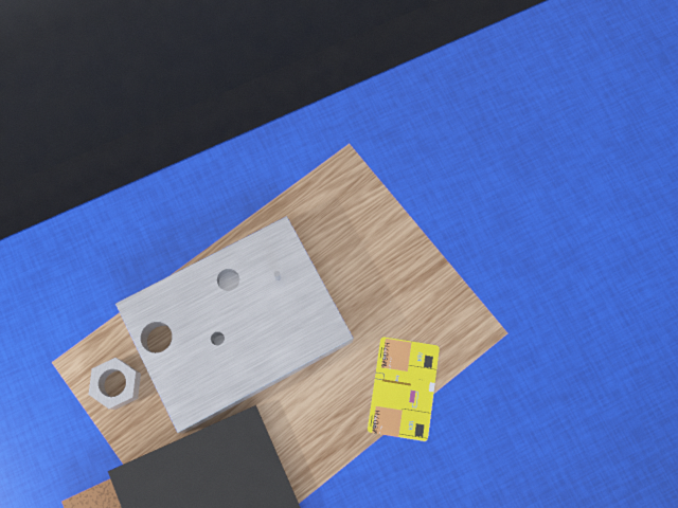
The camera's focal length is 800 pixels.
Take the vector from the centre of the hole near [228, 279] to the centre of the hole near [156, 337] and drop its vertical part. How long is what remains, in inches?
3.2
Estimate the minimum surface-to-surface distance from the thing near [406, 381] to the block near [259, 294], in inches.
1.0
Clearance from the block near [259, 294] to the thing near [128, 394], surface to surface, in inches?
0.4
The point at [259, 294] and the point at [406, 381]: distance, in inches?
6.0
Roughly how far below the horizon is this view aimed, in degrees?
77
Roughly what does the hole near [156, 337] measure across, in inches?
1.1
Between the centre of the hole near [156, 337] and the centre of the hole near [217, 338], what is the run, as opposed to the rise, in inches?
2.1
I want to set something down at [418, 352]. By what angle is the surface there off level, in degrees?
0
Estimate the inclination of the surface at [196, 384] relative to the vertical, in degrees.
90
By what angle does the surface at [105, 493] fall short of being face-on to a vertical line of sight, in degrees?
0
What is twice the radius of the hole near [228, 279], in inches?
0.8
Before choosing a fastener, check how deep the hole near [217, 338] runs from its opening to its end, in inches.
0.9
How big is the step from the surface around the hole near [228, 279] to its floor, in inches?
0.6
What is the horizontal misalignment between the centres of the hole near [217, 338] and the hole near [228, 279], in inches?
2.1
